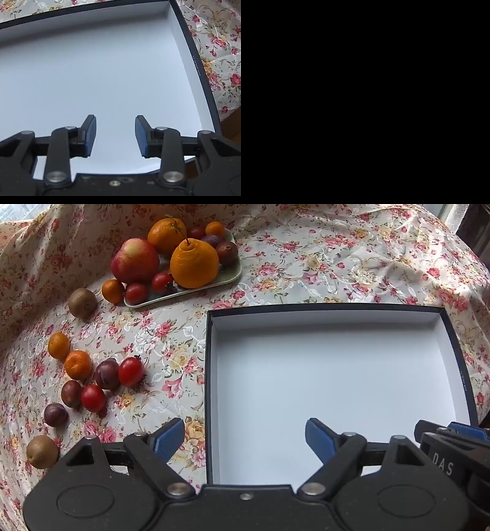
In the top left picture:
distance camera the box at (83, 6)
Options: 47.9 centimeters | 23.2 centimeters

23.2 centimeters

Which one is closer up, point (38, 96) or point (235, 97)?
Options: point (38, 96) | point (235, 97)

point (38, 96)

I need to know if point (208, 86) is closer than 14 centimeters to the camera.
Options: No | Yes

No

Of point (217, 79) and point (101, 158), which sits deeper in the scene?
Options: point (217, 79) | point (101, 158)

point (217, 79)

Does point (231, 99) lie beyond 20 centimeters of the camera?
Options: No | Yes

Yes

